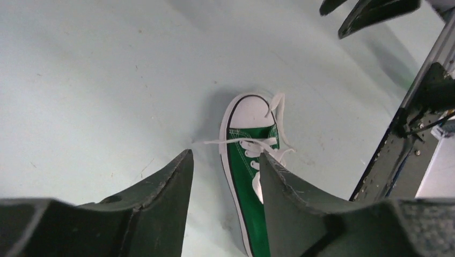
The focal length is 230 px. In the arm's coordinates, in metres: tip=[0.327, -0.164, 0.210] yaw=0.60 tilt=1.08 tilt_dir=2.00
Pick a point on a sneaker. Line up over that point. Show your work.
Sneaker: pixel (251, 128)
Going straight down, the gripper lands at: (187, 163)
Error right in the picture ~ 0.085 m
Error up in the picture ~ 0.051 m
Picture right, in the arm's axes = (cos(yaw), sin(yaw)) = (cos(0.60), sin(0.60)) = (0.825, 0.565)
Picture up, in the arm's axes = (-sin(yaw), cos(yaw)) = (-0.565, 0.825)
Move = error right * picture right + error up * picture up = 0.085 * (0.825, 0.565) + 0.051 * (-0.565, 0.825) = (0.041, 0.090) m
Target = tip + move = (0.327, -0.164) + (0.041, 0.090) = (0.368, -0.074) m
Length of the move = sqrt(0.041**2 + 0.090**2) = 0.099 m
Lined up before the move (within 0.02 m)? 0.099 >= 0.02, so no
